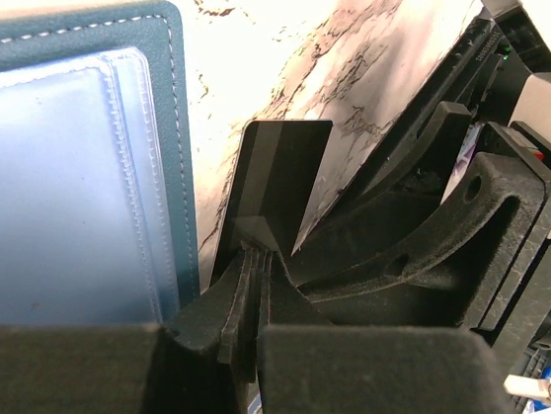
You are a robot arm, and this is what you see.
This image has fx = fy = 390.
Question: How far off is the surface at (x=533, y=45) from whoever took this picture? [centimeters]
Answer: Estimated at 14.0 cm.

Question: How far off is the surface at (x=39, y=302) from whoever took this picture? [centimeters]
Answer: Estimated at 7.7 cm.

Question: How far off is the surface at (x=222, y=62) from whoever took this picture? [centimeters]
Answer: Estimated at 10.1 cm.

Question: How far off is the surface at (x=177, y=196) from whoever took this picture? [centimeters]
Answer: Estimated at 10.4 cm.

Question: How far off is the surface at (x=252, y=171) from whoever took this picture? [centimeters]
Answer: Estimated at 13.2 cm.

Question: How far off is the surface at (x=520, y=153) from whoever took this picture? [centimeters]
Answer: Estimated at 11.3 cm.

